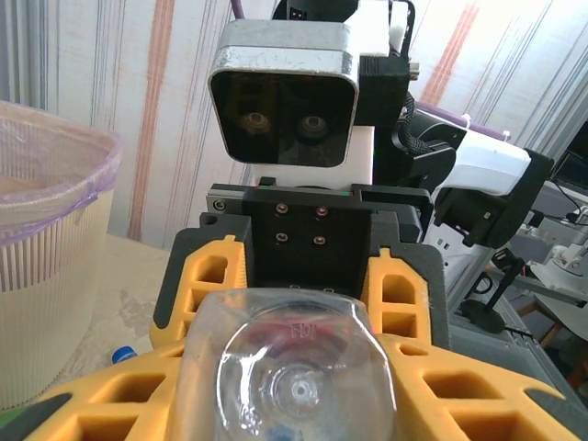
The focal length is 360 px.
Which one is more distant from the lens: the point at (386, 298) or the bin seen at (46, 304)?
the bin seen at (46, 304)

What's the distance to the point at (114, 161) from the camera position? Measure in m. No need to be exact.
0.42 m

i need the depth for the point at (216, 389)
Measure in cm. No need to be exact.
6 cm

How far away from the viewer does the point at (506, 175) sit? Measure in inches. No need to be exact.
15 in

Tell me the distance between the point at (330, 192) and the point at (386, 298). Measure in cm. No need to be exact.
5 cm

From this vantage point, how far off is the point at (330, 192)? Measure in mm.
149 mm

